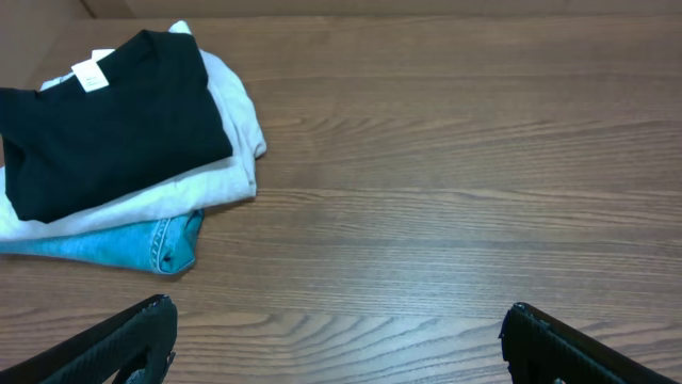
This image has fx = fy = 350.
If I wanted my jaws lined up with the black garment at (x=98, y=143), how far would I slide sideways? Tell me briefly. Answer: About 26.2 centimetres left.
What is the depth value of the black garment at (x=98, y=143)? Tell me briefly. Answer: The camera is 36.9 centimetres from the black garment at (x=98, y=143).
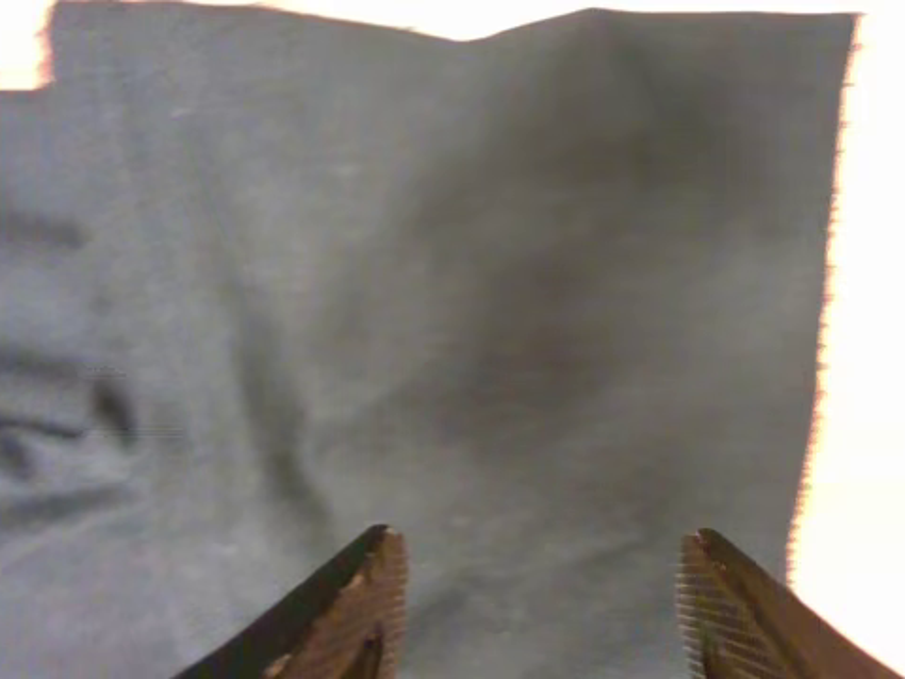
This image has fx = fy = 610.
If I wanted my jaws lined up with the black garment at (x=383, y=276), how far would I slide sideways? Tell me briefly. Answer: About 4.7 centimetres left.
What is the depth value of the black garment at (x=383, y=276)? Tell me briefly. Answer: The camera is 18.4 centimetres from the black garment at (x=383, y=276).
